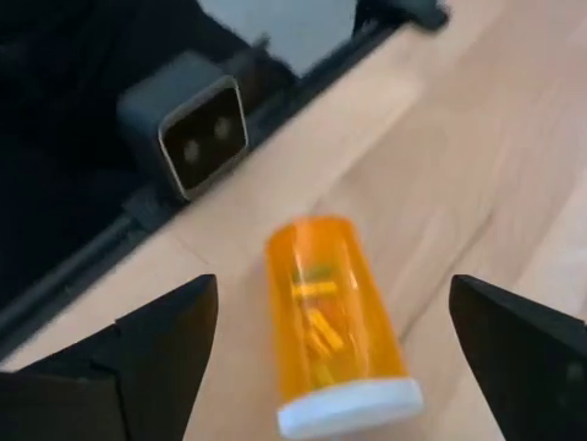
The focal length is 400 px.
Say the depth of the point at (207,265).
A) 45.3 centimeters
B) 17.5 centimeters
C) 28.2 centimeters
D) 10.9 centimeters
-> B
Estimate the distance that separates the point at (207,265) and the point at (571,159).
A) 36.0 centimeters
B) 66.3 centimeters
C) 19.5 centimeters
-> C
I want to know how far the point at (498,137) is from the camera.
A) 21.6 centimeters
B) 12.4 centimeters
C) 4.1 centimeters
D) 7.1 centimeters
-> A
